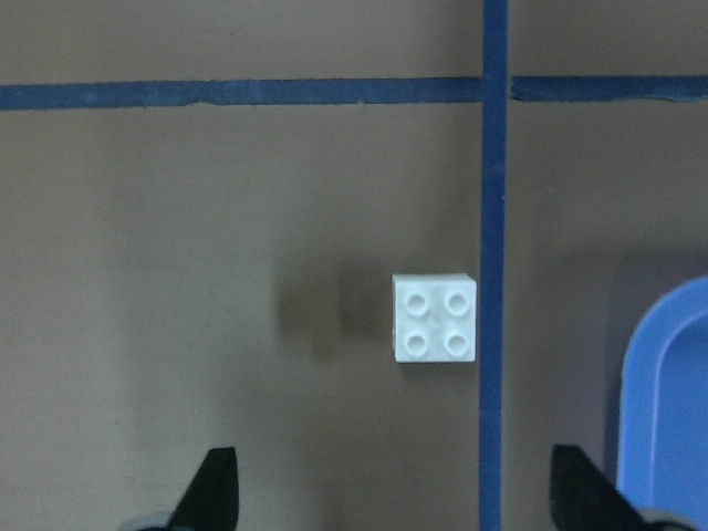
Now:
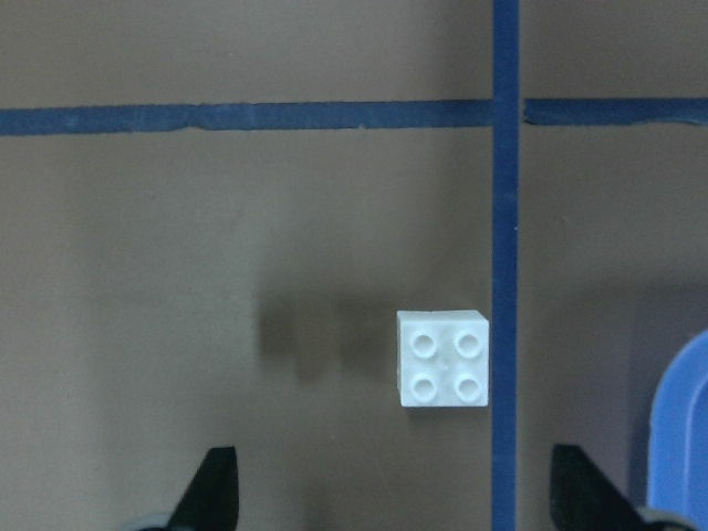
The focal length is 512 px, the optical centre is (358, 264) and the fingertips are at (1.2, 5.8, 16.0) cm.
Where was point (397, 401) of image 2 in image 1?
[392, 357]
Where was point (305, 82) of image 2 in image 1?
[308, 60]
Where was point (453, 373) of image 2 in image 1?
[443, 330]
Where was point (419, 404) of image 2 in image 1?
[412, 359]
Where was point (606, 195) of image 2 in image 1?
[588, 167]
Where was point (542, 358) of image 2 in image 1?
[526, 320]
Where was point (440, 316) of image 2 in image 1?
[432, 279]
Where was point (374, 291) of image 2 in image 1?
[373, 256]
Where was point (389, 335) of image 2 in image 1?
[386, 298]
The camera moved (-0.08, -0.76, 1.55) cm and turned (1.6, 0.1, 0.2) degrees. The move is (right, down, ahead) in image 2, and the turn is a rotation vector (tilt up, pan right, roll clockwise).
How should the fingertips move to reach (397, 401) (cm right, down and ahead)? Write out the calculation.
In image 1: (392, 357)
Lens distortion: small
With the camera's turn undone = (392, 357) rotated by (-1.6, -0.1, -0.2) degrees = (392, 372)
Parallax in y = 372 − 401 = -29 px
Pixels from centre = 372 − 264 = 108 px
Depth = (focal length × move down − pixels from centre × move ahead) / parallax = (512 × (-0.76) − 108 × 1.55) / (-29) = (-389.12 − 167.4) / (-29) = -556.52 / (-29) = 19.2 cm
Right of the camera = (x − centre x) × depth / focal length = (397 − 358) × 19.2 / 512 = 1.5 cm
Down from the camera = (y − centre y) × depth / focal length = (401 − 264) × 19.2 / 512 = 5.1 cm
From the fingertips = (right, down, depth) − fingertips = (1.5, 5.1, 19.2) − (1.2, 5.8, 16.0) = (0.3, -0.7, 3.2) cm
Between the fingers? no
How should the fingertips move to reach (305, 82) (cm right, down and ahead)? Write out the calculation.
In image 1: (308, 60)
Lens distortion: small
With the camera's turn undone = (308, 60) rotated by (-1.6, -0.1, -0.2) degrees = (307, 77)
Parallax in y = 77 − 82 = -5 px, too small to triangulate
Estimated depth ≈ 18.8 cm
Right of the camera = (x − centre x) × depth / focal length = (305 − 358) × 18.8 / 512 = -1.9 cm
Down from the camera = (y − centre y) × depth / focal length = (82 − 264) × 18.8 / 512 = -6.7 cm
From the fingertips = (right, down, depth) − fingertips = (-1.9, -6.7, 18.8) − (1.2, 5.8, 16.0) = (-3.1, -12.5, 2.8) cm
Between the fingers? no
